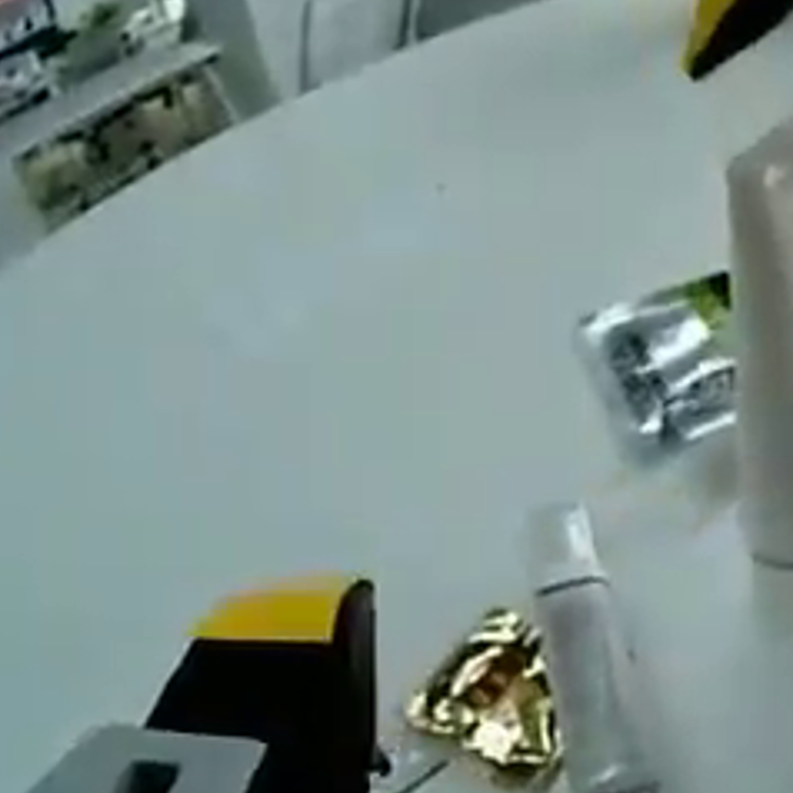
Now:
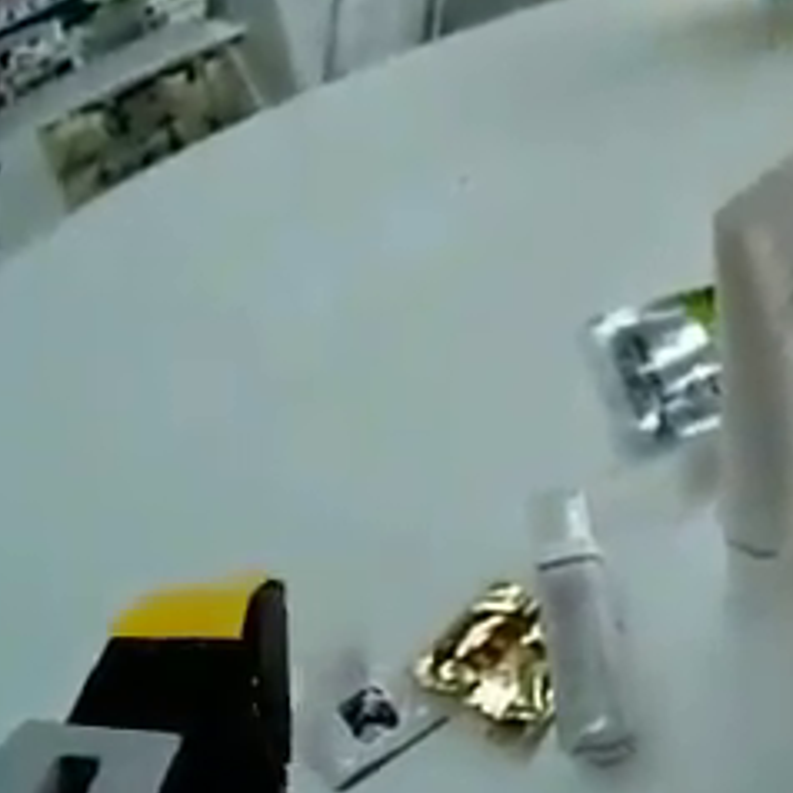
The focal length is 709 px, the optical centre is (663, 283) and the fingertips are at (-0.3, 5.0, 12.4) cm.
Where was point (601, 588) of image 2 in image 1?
[608, 612]
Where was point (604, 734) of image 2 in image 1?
[619, 781]
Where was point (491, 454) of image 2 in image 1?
[482, 468]
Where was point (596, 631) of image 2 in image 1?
[606, 661]
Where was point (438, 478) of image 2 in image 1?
[426, 496]
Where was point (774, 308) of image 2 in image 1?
out of view
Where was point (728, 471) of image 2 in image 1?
[747, 473]
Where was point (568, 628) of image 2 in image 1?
[572, 659]
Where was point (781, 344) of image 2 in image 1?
out of view
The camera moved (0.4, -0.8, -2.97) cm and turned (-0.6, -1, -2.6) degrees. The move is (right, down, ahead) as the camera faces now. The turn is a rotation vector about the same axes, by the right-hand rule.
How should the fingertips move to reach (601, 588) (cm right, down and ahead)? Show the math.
In image 1: (608, 612)
Lens distortion: too large to triangulate
Depth ≈ 26.3 cm
Right of the camera ≈ -2.5 cm
Down from the camera ≈ 12.1 cm
Offset = (right, down, depth) - fingertips = (-2.5, 12.1, 26.3) - (-0.3, 5.0, 12.4) = (-2.2, 7.1, 13.9) cm
Would closing now pinch that exact spot? no
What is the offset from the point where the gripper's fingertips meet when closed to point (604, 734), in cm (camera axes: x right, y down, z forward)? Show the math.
In image 1: (619, 781)
Lens distortion: too large to triangulate
Depth ≈ 20.7 cm
Right of the camera ≈ -2.0 cm
Down from the camera ≈ 15.5 cm
Offset = (right, down, depth) - fingertips = (-2.0, 15.5, 20.7) - (-0.3, 5.0, 12.4) = (-1.7, 10.5, 8.3) cm
Would closing now pinch that exact spot? no
